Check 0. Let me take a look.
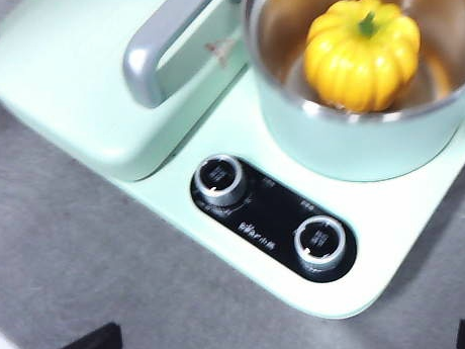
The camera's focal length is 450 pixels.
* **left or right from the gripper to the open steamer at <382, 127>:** right
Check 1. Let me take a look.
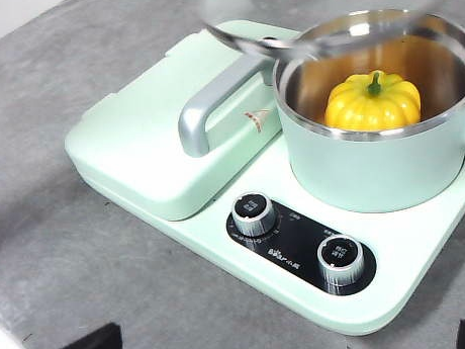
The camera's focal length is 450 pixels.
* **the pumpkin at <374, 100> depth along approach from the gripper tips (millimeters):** 283
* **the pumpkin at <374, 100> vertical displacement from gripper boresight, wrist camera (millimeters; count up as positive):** 33
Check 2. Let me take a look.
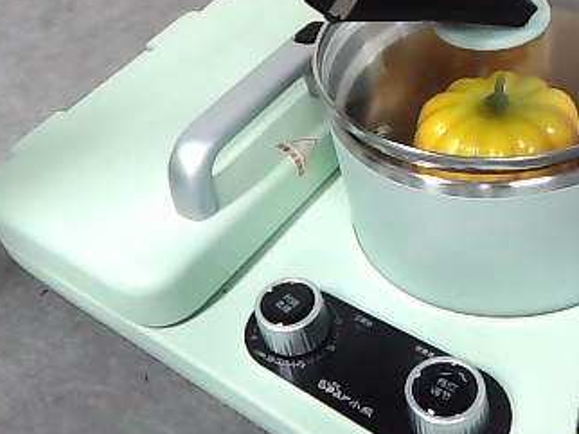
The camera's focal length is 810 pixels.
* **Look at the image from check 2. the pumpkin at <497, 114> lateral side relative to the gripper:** right
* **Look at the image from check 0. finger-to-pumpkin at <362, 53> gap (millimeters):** 238
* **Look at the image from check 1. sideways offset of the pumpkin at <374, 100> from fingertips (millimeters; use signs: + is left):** -70
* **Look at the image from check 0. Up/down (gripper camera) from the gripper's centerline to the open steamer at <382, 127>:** up
